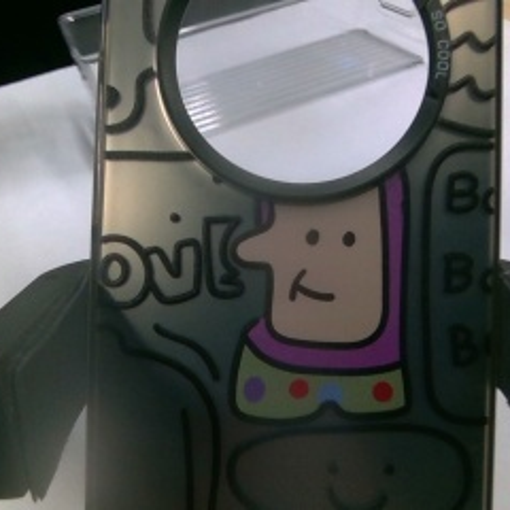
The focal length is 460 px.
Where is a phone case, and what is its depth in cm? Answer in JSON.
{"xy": [260, 185], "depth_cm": 7.7}
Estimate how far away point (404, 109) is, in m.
0.314
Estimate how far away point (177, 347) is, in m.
0.077
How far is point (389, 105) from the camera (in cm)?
32.1
